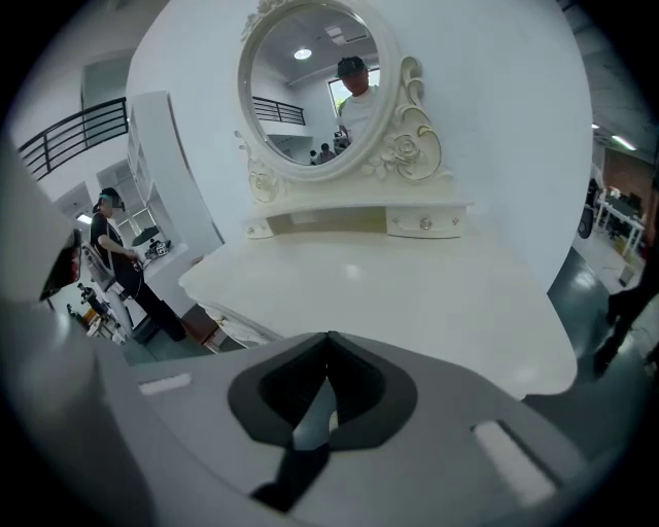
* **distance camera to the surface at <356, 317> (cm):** 20.4
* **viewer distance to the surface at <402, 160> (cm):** 32.8
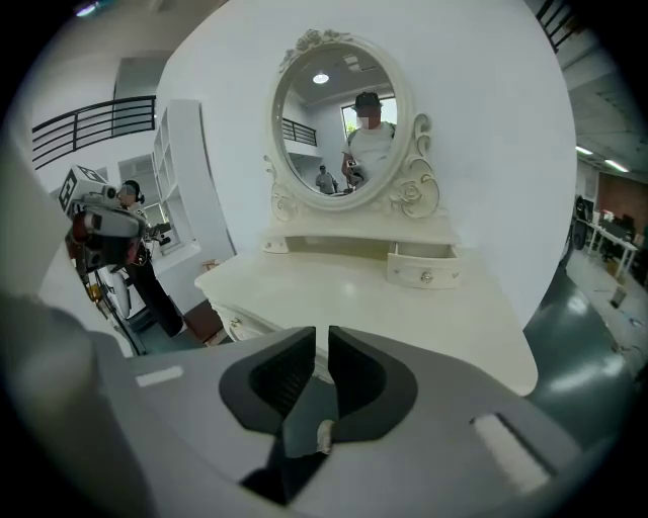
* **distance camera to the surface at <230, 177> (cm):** 81.2
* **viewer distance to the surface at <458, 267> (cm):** 26.6
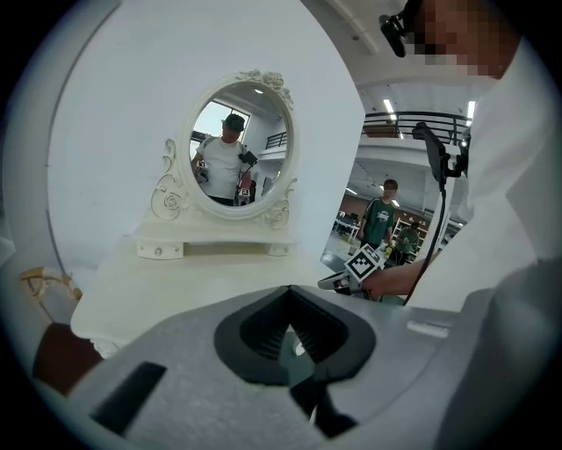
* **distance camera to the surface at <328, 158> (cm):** 83.8
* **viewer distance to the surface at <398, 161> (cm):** 215.3
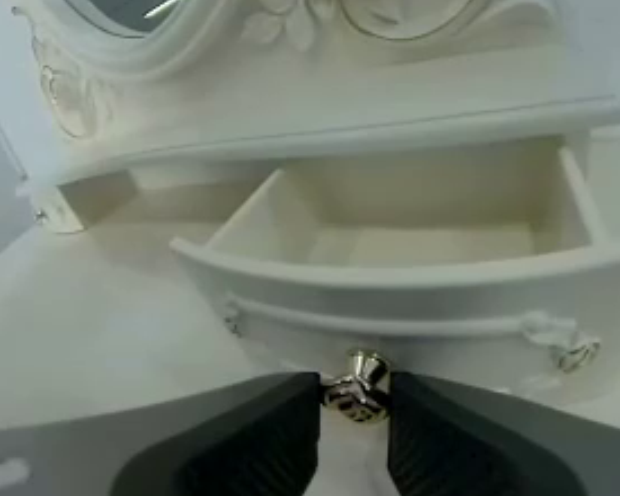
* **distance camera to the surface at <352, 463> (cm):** 12.3
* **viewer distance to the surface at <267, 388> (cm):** 9.0
